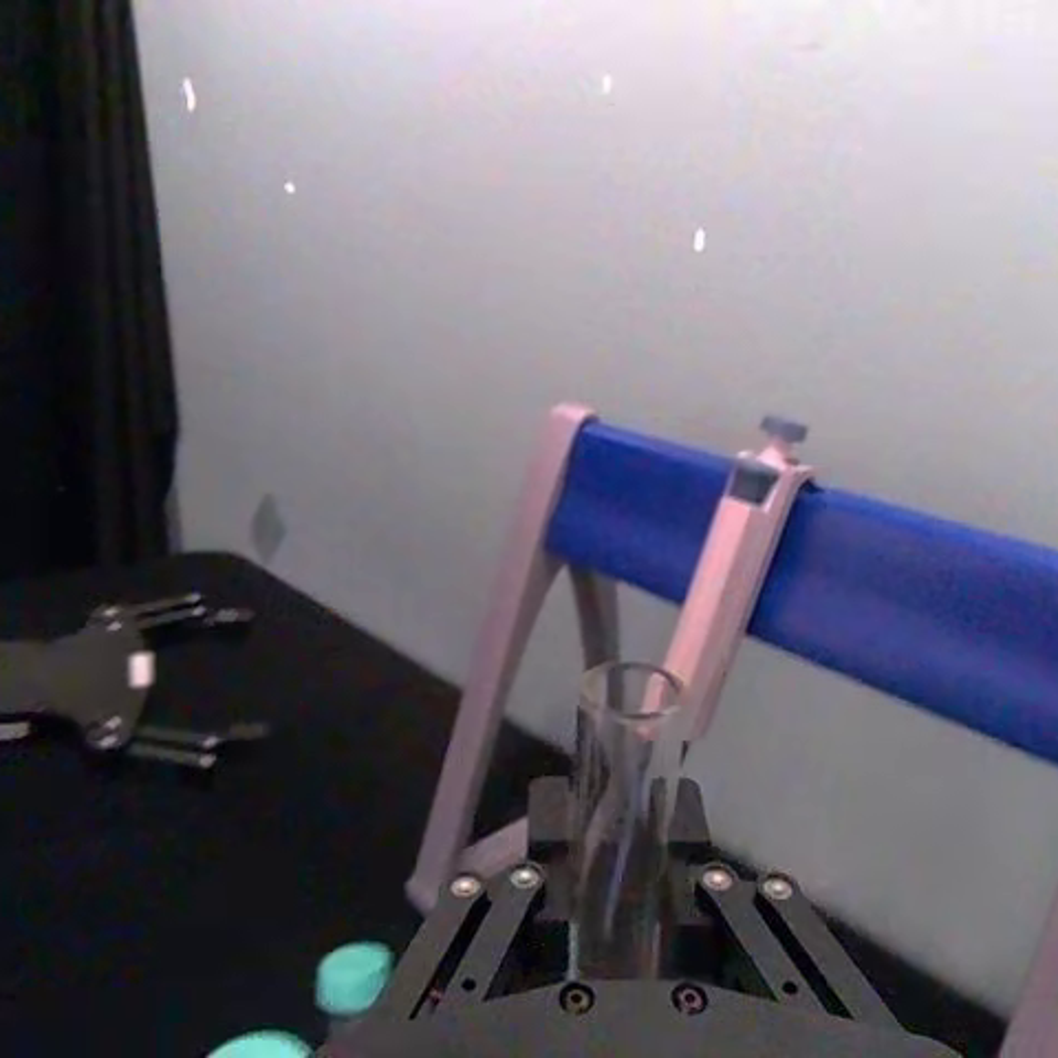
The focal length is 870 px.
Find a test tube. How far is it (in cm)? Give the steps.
Location: (627, 772)
Edge pixels: (572, 816), (668, 826)
Apparent size = √((668 − 572)² + (826 − 816)²) = 97 px
Real size ≈ 1.5 cm
Distance from the camera = focal length × real size / apparent size = 870 × 1.5 / 97 = 13.5 cm
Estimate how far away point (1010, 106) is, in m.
0.373
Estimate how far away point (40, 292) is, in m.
0.896
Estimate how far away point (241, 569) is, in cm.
88.8
